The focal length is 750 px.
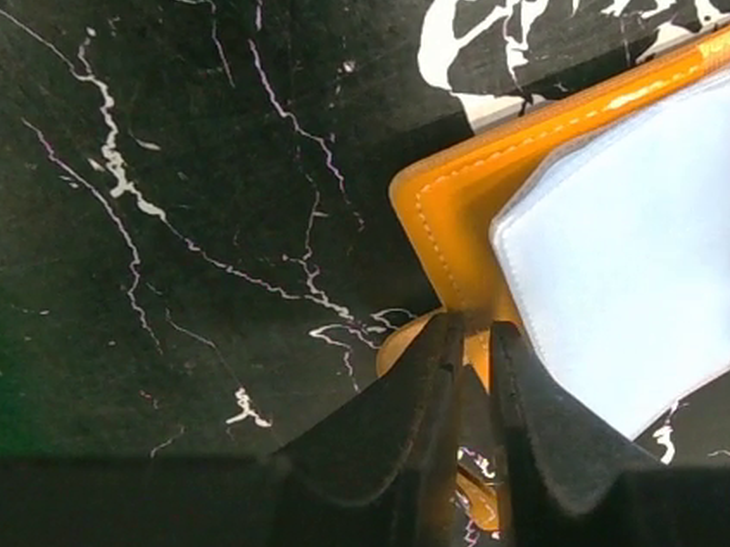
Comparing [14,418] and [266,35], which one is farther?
[14,418]

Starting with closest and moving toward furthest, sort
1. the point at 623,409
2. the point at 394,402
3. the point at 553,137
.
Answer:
the point at 394,402 → the point at 553,137 → the point at 623,409

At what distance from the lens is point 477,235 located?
5.23 inches

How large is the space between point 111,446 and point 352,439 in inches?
3.96

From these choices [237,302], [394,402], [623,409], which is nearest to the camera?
[394,402]

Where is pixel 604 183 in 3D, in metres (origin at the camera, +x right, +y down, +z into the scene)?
(0.042, -0.016, 0.125)

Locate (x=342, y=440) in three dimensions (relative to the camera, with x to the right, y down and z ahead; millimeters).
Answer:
(-2, 19, 87)

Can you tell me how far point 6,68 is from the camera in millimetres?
109

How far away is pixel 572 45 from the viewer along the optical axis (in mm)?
119

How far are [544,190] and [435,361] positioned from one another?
0.03 metres

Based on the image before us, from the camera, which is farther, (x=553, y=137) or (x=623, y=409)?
(x=623, y=409)

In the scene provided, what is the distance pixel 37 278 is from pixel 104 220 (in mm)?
17

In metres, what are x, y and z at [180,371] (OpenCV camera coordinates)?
(-0.036, 0.020, 0.159)

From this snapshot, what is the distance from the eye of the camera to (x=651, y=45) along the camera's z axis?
121 millimetres

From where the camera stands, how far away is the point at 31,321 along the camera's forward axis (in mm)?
142

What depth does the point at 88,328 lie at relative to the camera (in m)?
0.15

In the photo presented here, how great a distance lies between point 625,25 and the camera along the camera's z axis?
0.12 metres

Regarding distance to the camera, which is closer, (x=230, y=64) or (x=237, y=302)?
(x=230, y=64)

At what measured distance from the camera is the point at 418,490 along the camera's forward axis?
0.08 m

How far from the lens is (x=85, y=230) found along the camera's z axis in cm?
13.0

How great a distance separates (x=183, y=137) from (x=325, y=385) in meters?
0.07

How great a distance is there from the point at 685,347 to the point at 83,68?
0.13 meters

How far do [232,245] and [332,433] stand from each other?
0.189ft
